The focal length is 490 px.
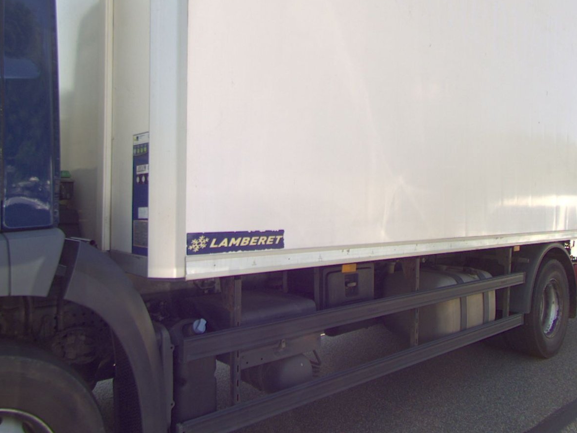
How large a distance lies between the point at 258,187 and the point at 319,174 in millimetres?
473

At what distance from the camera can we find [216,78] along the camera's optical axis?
7.35 feet

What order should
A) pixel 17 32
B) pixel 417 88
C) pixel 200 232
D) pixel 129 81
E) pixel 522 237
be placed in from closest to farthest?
pixel 17 32
pixel 200 232
pixel 129 81
pixel 417 88
pixel 522 237

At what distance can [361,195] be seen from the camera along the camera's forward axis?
2.95 metres

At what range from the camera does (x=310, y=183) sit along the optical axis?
268cm

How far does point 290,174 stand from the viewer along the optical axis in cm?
254

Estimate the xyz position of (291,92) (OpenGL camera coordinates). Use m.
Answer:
(0.01, 0.63, -2.56)

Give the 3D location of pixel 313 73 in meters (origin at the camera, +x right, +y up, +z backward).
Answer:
(0.13, 0.74, -2.63)

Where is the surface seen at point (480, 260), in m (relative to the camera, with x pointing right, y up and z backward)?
(1.97, -0.43, -5.17)

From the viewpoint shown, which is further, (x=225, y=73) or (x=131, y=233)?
(x=131, y=233)

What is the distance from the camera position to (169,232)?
218 cm

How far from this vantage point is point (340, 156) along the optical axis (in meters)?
2.82

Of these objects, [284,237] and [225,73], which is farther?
[284,237]

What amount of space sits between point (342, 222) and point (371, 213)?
27 centimetres

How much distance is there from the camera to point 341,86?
2.81 m

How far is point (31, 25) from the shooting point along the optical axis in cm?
179

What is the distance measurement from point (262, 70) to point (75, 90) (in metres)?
0.89

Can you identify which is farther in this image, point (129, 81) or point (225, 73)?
point (129, 81)

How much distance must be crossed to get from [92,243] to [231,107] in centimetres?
91

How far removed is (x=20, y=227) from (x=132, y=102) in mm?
963

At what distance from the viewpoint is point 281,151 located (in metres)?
2.52

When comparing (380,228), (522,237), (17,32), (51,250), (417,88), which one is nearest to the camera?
(17,32)

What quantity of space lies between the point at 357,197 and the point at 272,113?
2.53 ft
